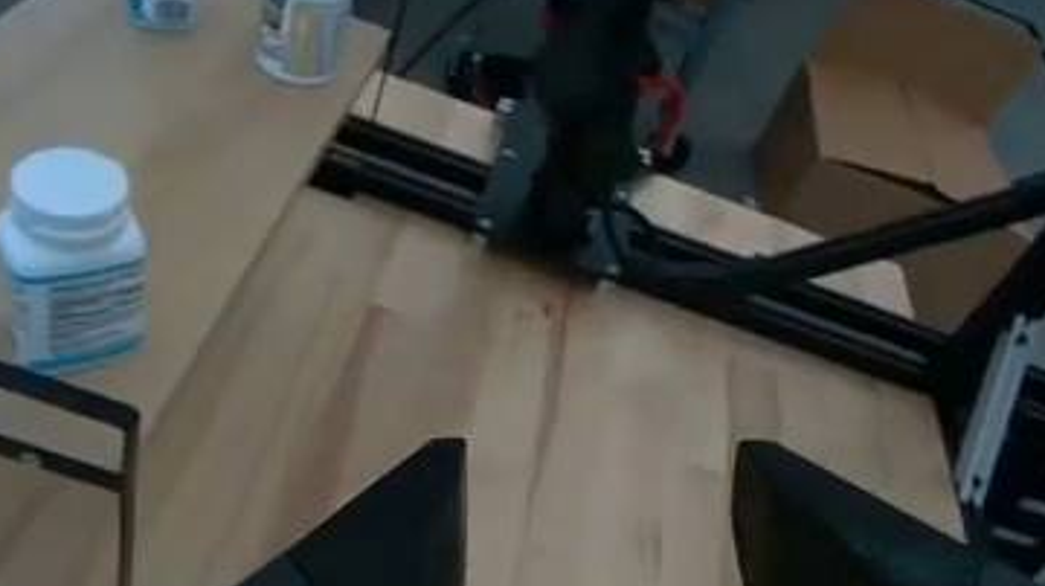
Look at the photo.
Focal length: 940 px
Which way, right or left, should the white bottle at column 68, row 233 be shifted to be centred horizontally in the image? Return JSON.
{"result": "right"}
Please say which way the printed label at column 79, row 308 must be moved horizontally for it to be centred in this photo. Return JSON.
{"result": "right"}
